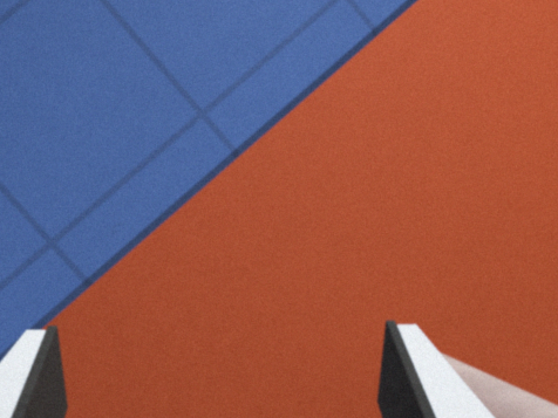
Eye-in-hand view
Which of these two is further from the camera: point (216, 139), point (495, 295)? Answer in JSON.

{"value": "point (495, 295)"}

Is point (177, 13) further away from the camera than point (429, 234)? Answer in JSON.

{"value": false}

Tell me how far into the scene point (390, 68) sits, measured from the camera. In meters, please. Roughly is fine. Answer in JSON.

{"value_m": 0.88}

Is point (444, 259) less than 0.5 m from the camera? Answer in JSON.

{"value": false}

